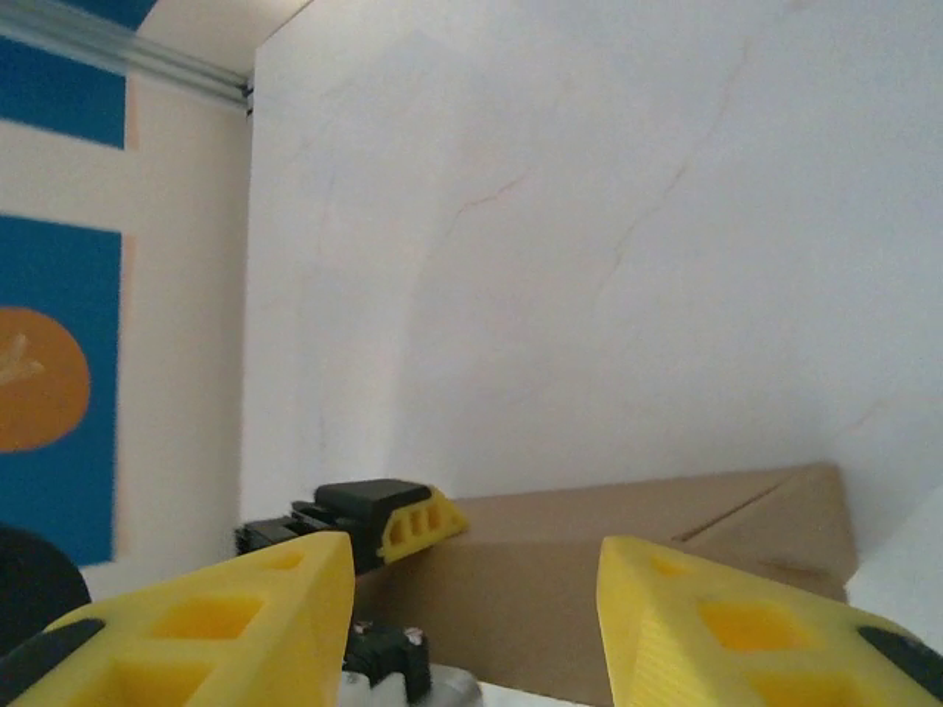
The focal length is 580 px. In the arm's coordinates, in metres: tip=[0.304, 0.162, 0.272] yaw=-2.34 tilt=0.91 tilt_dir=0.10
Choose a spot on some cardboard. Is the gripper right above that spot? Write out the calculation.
Cardboard: pixel (747, 523)
Where the gripper would land: (851, 448)
Offset right in the image ≈ -0.010 m
Offset up in the image ≈ -0.020 m
Image right, in the arm's axes = (cos(yaw), sin(yaw)) = (cos(-2.34), sin(-2.34)) = (-0.696, -0.718)
Image up, in the arm's axes = (-sin(yaw), cos(yaw)) = (0.718, -0.696)
Move = offset right · image right + offset up · image up = -0.010 · (-0.696, -0.718) + (-0.020) · (0.718, -0.696) = (-0.007, 0.021) m
Target = tip + move = (0.304, 0.162) + (-0.007, 0.021) = (0.297, 0.183) m
Length of the move = √((-0.007)² + 0.021²) = 0.022 m
Lined up (within 0.02 m)? 0.022 ≥ 0.02, so no
